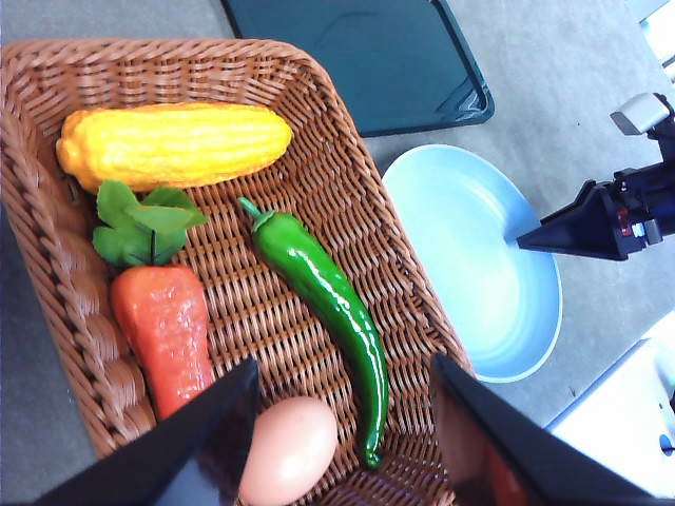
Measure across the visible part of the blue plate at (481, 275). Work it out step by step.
Physical size ≈ 20.6 cm
Edge pixels: (432, 145), (540, 365)
Size in pixels = √((540 − 432)² + (365 − 145)²) = 245 px
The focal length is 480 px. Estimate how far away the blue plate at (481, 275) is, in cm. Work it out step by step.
Depth = focal length × physical size ÷ size in pixels = 480 × 20.6 ÷ 245 = 40.4 cm
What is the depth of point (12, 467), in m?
0.217
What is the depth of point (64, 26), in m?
0.307
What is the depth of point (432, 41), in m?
0.512
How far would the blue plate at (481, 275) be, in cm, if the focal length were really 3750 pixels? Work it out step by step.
Depth = focal length × physical size ÷ size in pixels = 3750 × 20.6 ÷ 245 = 315.3 cm
